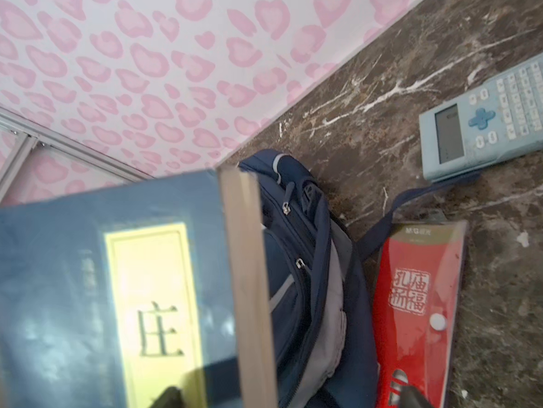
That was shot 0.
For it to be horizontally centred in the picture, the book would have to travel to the left.
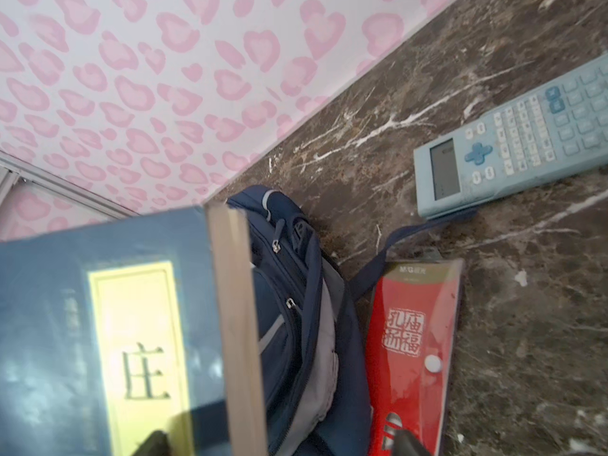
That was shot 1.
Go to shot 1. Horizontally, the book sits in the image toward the right.
